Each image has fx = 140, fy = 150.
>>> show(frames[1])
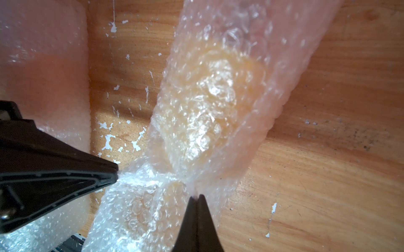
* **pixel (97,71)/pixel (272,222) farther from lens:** Pixel (97,71)
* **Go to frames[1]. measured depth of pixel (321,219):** 5.8in
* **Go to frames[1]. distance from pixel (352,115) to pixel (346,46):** 2.3in
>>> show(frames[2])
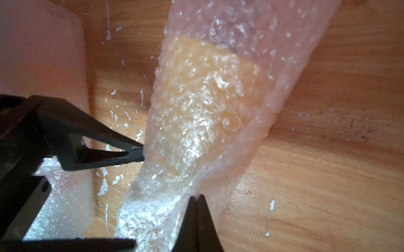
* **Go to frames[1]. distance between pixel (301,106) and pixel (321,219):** 4.4in
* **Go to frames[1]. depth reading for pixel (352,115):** 5.1in
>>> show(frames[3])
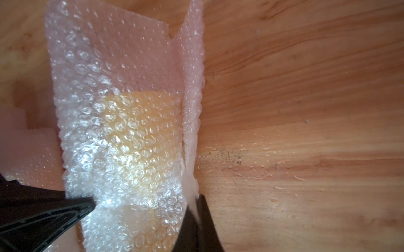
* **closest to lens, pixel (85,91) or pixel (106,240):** Pixel (85,91)
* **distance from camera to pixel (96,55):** 4.8in
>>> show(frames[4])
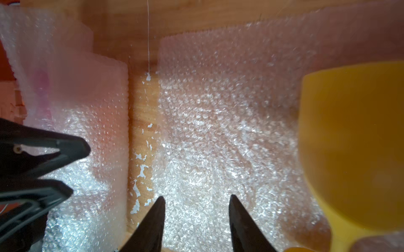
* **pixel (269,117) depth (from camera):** 6.4in
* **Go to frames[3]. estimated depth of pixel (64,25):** 4.5in
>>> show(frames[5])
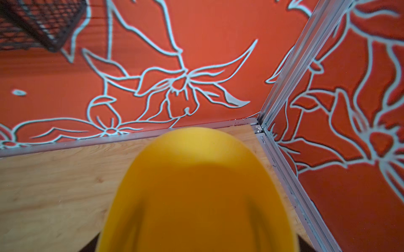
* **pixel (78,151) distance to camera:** 13.5in
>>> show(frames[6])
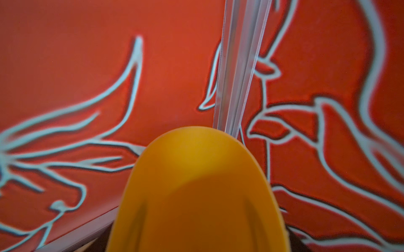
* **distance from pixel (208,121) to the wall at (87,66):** 7.1in
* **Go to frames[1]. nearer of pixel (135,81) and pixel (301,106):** Pixel (301,106)
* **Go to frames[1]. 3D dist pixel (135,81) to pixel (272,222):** 9.3in
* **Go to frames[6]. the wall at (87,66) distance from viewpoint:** 5.1in
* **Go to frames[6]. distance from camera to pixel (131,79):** 6.1in
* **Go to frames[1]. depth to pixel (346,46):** 5.0in
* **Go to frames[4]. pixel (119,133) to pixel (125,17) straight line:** 7.6in
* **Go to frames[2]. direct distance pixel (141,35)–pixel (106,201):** 10.1in
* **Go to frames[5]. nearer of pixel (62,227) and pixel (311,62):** Pixel (62,227)
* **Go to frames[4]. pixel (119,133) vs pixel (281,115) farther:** Pixel (119,133)
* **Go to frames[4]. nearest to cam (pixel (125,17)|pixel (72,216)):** Pixel (72,216)
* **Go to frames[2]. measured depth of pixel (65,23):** 7.1in
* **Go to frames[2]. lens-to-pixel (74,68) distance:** 7.8in
